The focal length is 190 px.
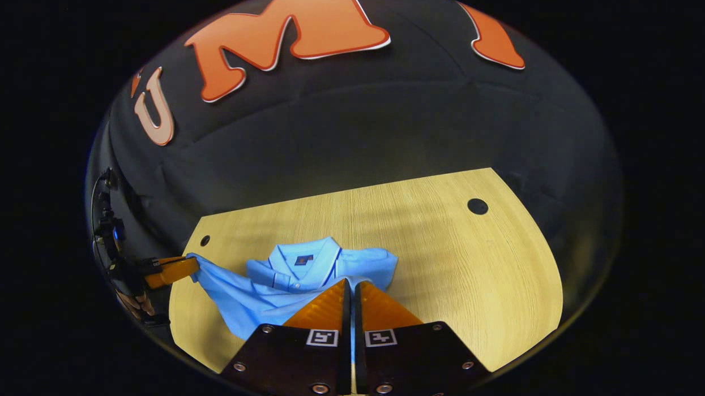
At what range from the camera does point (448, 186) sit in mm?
417

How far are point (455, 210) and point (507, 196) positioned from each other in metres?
0.171

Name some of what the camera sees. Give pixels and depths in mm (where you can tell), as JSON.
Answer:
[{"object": "wooden table", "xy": [468, 266], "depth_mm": 256}, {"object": "light blue polo shirt", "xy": [258, 294]}]

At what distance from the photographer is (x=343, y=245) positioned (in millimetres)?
359

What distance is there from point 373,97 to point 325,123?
0.105 metres

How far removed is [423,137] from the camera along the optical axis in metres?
0.341

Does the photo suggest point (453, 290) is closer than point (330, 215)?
Yes

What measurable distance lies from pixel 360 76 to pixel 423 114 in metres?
0.142

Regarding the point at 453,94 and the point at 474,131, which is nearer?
the point at 453,94

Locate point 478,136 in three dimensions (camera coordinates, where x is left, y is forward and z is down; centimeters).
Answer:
(-29.0, 32.3, -16.3)

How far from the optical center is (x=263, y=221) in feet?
1.542

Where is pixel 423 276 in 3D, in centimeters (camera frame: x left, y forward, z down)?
(-12.2, 26.6, 15.2)

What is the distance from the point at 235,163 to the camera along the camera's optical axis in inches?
14.85

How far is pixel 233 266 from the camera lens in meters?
0.358

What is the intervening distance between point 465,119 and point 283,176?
44.4cm

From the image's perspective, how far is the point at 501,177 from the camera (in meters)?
0.412

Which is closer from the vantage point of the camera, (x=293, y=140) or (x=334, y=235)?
(x=293, y=140)

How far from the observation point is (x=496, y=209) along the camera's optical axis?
0.326 meters
